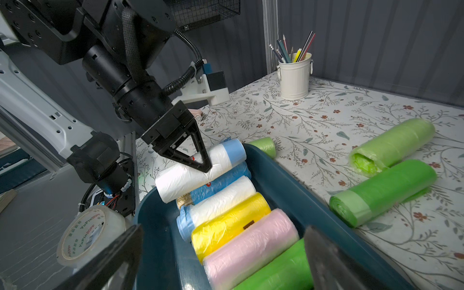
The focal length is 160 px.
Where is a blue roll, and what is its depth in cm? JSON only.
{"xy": [218, 184], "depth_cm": 30.8}
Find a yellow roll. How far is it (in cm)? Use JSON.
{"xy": [218, 231], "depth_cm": 24.0}
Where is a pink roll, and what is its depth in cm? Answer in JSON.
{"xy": [271, 235], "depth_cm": 21.5}
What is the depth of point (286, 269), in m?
0.191
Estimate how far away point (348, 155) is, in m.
0.335
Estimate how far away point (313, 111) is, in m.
0.476
